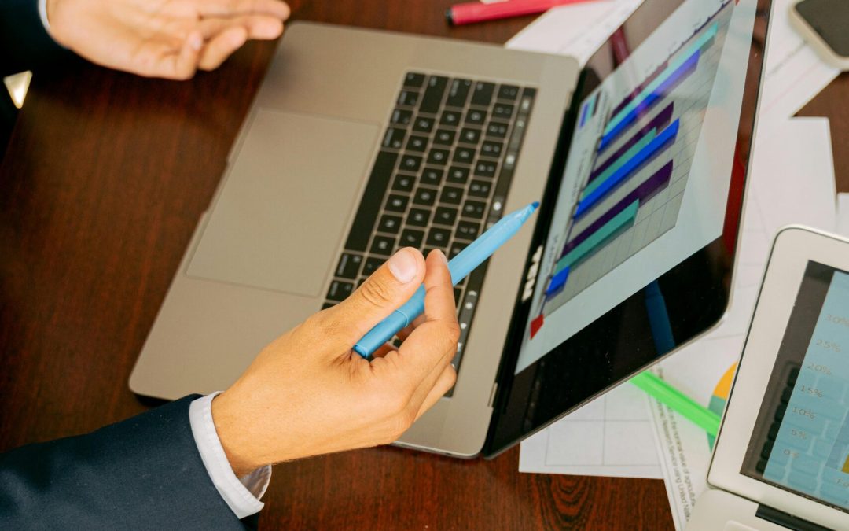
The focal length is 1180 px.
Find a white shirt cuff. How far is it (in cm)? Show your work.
Pixel: (221, 467)
Opposite edges: (192, 403), (255, 511)
Span in pixels = sqrt((255 - 192)^2 + (511 - 403)^2) = 125 px
Actual span ≈ 8.4 cm
Distance from the camera = focal length * actual span / span in pixels = 1180 * 8.4 / 125 = 79.3 cm
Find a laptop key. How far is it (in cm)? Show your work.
Pixel: (371, 201)
Opposite edges: (353, 250), (389, 152)
Span in pixels = sqrt((389 - 353)^2 + (250 - 152)^2) = 104 px
Actual span ≈ 8.6 cm
Distance from the camera = focal length * actual span / span in pixels = 1180 * 8.6 / 104 = 97.6 cm
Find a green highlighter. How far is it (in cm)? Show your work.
Pixel: (678, 401)
Opposite edges: (637, 374), (718, 428)
Span in pixels = sqrt((718 - 637)^2 + (428 - 374)^2) = 97 px
Actual span ≈ 7.1 cm
Distance from the camera = focal length * actual span / span in pixels = 1180 * 7.1 / 97 = 86.4 cm
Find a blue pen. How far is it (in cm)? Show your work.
Pixel: (456, 275)
Opposite edges: (358, 352), (538, 202)
Span in pixels = sqrt((538 - 358)^2 + (352 - 202)^2) = 234 px
Actual span ≈ 15.3 cm
Distance from the camera = focal length * actual span / span in pixels = 1180 * 15.3 / 234 = 77.2 cm
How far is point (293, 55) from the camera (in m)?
1.084
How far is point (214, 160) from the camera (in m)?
1.031
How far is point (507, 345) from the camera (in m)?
0.882
